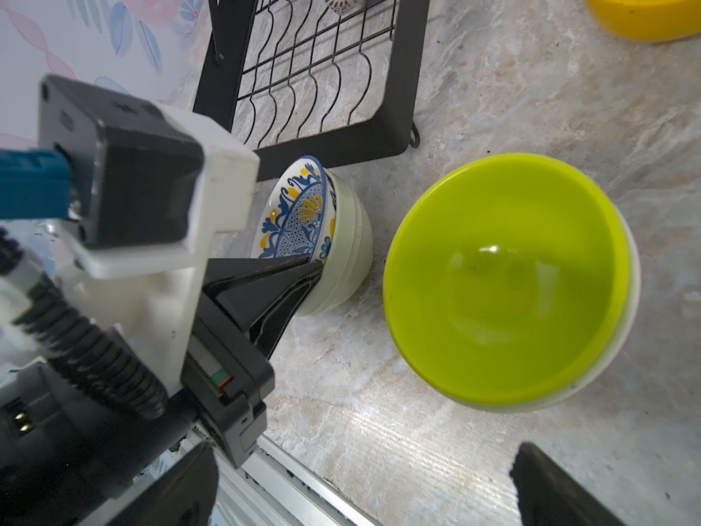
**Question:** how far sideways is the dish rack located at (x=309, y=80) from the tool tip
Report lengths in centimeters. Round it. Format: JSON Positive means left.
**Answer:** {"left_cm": 8}

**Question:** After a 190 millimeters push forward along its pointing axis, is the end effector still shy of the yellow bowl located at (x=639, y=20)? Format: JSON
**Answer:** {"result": false}

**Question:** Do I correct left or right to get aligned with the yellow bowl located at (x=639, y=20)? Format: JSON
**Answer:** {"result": "right"}

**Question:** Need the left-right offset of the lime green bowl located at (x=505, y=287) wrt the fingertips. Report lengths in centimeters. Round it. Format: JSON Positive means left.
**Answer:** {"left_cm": -8}

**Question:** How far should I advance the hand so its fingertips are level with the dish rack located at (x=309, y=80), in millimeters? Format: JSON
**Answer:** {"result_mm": 388}

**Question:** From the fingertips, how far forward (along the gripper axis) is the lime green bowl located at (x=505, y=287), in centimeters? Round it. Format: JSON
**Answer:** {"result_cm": 11}

